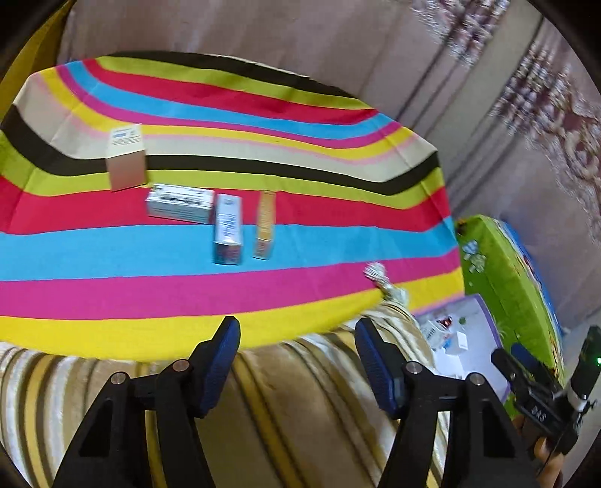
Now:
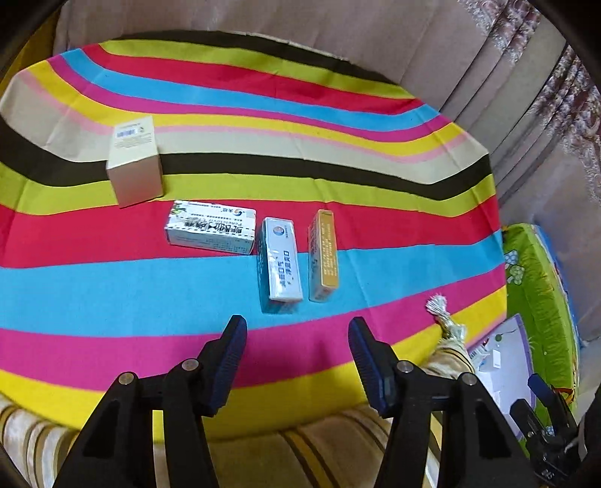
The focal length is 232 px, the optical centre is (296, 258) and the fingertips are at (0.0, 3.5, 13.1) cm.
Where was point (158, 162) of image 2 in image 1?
[144, 158]
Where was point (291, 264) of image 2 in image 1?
[235, 223]
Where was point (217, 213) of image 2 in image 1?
[185, 192]
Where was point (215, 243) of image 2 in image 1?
[182, 213]
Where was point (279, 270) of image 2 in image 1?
[224, 226]
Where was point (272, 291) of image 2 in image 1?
[217, 240]
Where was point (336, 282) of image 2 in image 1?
[270, 238]
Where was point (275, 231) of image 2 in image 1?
[226, 202]
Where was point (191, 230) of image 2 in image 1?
[165, 201]
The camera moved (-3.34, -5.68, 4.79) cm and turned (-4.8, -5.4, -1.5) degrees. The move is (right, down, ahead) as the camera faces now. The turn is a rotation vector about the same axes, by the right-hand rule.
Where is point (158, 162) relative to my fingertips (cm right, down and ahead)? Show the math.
Same point in image 1: (144, 158)
Lens distortion: too large to triangulate
Estimated depth ~ 16.4 cm
Right of the camera ~ -12.1 cm
Down from the camera ~ -8.5 cm
Offset = (right, down, depth) - fingertips = (-12.1, -8.5, 16.4) - (0.0, 3.5, 13.1) = (-12.1, -12.0, 3.3) cm
Between the fingers? no
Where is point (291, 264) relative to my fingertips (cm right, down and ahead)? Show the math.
Same point in image 1: (235, 223)
Lens distortion: small
Corrected for the turn = (235, 223) rotated by (4.8, 5.4, 1.5) degrees = (258, 202)
Parallax in y = 202 - 264 = -62 px
Pixels from centre = 202 - 258 = -56 px
Depth = (focal length * move down - pixels from centre * move ahead) / parallax = (232 * (-5.68) - (-56) * 4.79) / (-62) = (-1317.76 - (-268.24)) / (-62) = -1049.52 / (-62) = 16.9 cm
Right of the camera = (x - centre x) * depth / focal length = (291 - 296) * 16.9 / 232 = -0.4 cm
Down from the camera = (y - centre y) * depth / focal length = (264 - 258) * 16.9 / 232 = 0.4 cm
Offset = (right, down, depth) - fingertips = (-0.4, 0.4, 16.9) - (0.0, 3.5, 13.1) = (-0.4, -3.1, 3.8) cm
Between the fingers? no
